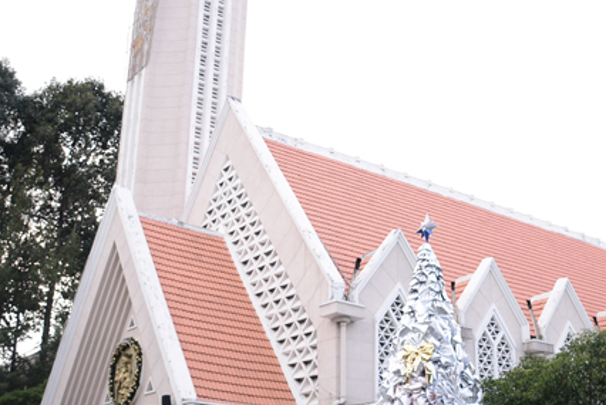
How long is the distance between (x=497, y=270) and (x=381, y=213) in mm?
3848

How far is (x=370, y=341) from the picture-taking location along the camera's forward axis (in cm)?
2010

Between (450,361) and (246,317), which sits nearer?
(450,361)

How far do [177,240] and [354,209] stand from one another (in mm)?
4941

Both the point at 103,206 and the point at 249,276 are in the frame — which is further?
the point at 103,206

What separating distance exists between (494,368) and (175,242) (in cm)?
865

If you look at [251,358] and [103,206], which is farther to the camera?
[103,206]

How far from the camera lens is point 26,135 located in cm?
4285

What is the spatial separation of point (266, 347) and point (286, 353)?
20.5 inches

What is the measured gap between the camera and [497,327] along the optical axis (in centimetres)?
2250

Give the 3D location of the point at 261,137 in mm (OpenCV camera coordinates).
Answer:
(-1137, -1794, 24604)

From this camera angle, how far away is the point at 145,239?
2167 centimetres

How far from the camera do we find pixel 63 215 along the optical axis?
4240cm

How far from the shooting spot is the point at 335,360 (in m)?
19.5

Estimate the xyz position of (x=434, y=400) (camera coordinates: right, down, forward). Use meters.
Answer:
(2.24, 3.37, 14.94)

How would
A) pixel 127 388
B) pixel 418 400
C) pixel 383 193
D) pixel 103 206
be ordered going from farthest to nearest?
pixel 103 206 > pixel 383 193 > pixel 127 388 > pixel 418 400

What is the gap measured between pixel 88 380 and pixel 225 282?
4041 millimetres

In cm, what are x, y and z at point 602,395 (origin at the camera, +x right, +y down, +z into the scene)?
(588, 380, 1704)

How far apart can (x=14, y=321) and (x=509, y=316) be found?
23863 millimetres

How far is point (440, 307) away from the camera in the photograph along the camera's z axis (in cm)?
1585

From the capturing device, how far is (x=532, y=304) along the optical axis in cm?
2472

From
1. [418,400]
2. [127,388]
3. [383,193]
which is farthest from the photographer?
[383,193]

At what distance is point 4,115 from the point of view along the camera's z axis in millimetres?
41561
